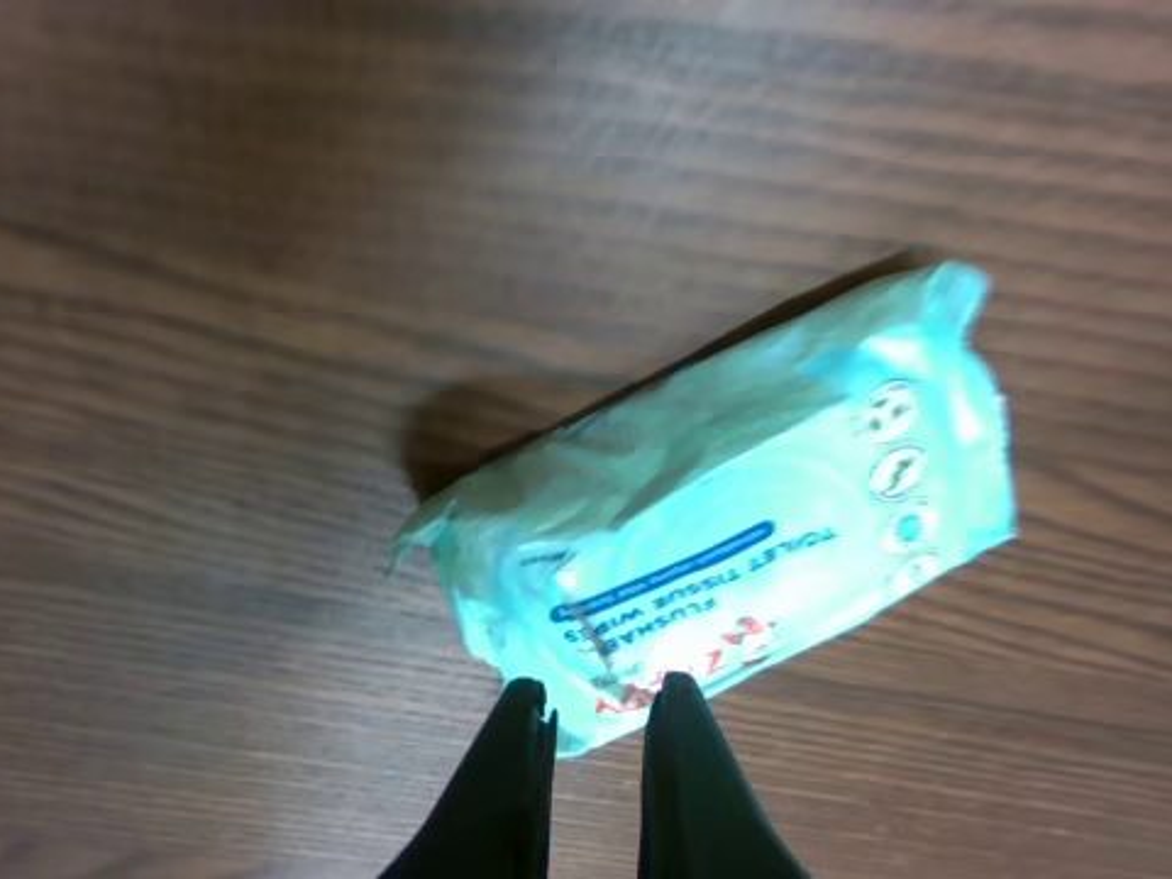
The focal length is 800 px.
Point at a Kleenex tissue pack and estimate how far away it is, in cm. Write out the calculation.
Pixel: (711, 523)
Endpoints: (467, 643), (995, 389)
Apparent size = √((995 - 467)² + (643 - 389)²) = 586 px
Actual size ≈ 12.0 cm
Depth = focal length × actual size / apparent size = 800 × 12.0 / 586 = 16.4 cm
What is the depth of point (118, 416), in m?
0.161
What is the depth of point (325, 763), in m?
0.204
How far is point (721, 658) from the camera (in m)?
0.167
